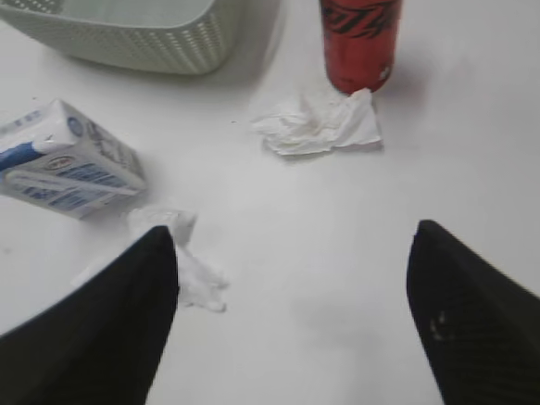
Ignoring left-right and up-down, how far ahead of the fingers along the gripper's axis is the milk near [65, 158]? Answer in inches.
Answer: about 6.7 inches
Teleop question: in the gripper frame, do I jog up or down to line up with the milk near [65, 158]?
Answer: down
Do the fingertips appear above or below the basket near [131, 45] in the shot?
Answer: below
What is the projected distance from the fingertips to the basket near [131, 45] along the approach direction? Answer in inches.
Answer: about 10.0 inches
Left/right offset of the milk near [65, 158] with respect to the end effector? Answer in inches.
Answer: left 5.6 inches
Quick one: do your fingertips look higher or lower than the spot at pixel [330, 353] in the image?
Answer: higher
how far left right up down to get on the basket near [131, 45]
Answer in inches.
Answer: left 4.6 inches and up 0.5 inches
